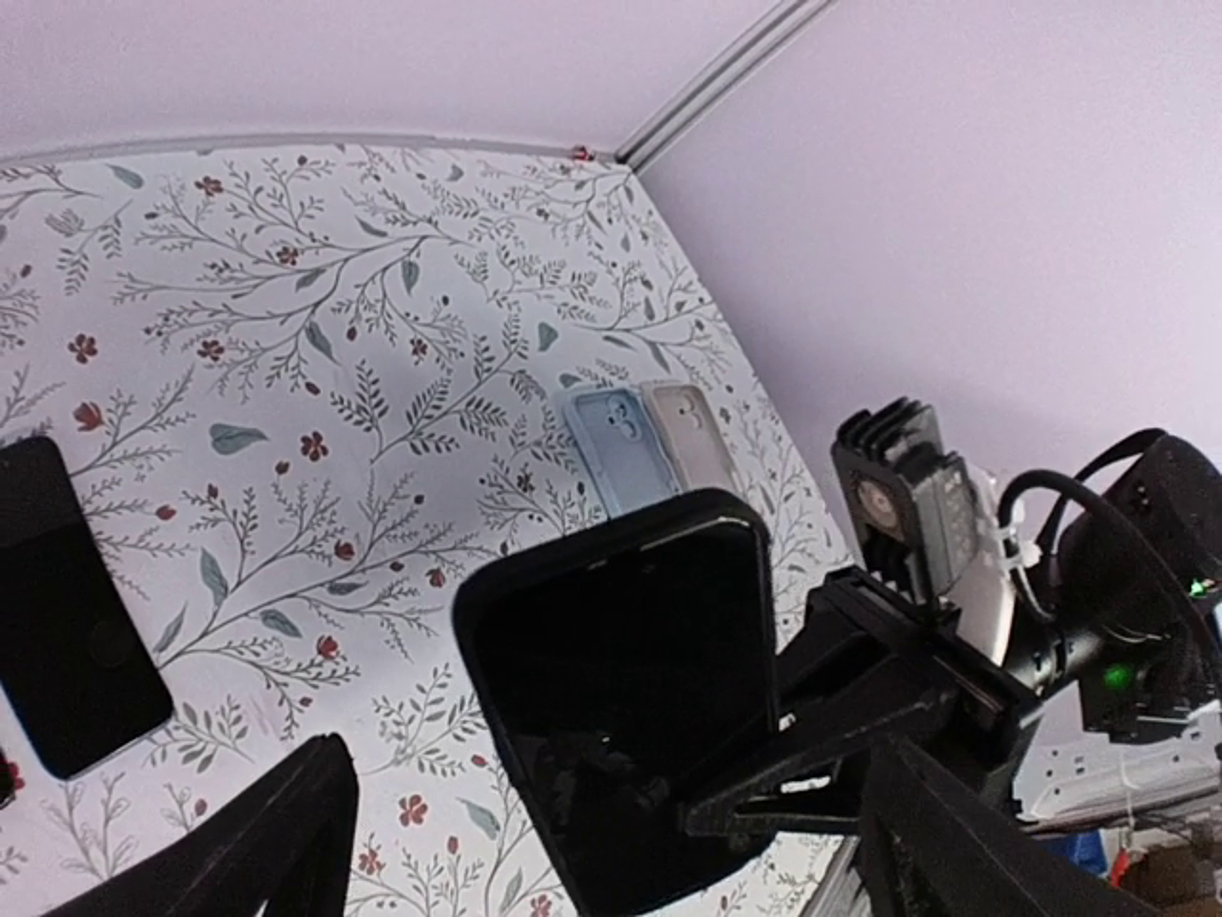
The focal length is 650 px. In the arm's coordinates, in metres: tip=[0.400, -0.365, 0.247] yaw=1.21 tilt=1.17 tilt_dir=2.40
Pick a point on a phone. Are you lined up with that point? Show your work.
Phone: pixel (608, 669)
Going straight down, the gripper lands at: (264, 781)
Offset right in the image: about 0.025 m
Offset up in the image: about 0.028 m
Image right, in the arm's axes = (cos(yaw), sin(yaw)) = (cos(1.21), sin(1.21)) = (0.353, 0.936)
Image up, in the arm's axes = (-sin(yaw), cos(yaw)) = (-0.936, 0.353)
Move = offset right * image right + offset up * image up = 0.025 * (0.353, 0.936) + 0.028 * (-0.936, 0.353) = (-0.017, 0.033) m
Goal = tip + move = (0.400, -0.365) + (-0.017, 0.033) = (0.383, -0.332) m
Length of the move = sqrt((-0.017)^2 + 0.033^2) = 0.037 m
Lined up (within 0.02 m)? 0.037 >= 0.02, so no
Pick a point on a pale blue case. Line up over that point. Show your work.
Pale blue case: pixel (615, 449)
Going straight down, the gripper lands at: (264, 781)
Offset right in the image: about 0.201 m
Offset up in the image: about 0.261 m
Image right, in the arm's axes = (cos(yaw), sin(yaw)) = (cos(1.21), sin(1.21)) = (0.353, 0.936)
Image up, in the arm's axes = (-sin(yaw), cos(yaw)) = (-0.936, 0.353)
Move = offset right * image right + offset up * image up = 0.201 * (0.353, 0.936) + 0.261 * (-0.936, 0.353) = (-0.173, 0.280) m
Goal = tip + move = (0.400, -0.365) + (-0.173, 0.280) = (0.227, -0.085) m
Length of the move = sqrt((-0.173)^2 + 0.280^2) = 0.329 m
Already lined up (within 0.02 m)? 0.329 >= 0.02, so no
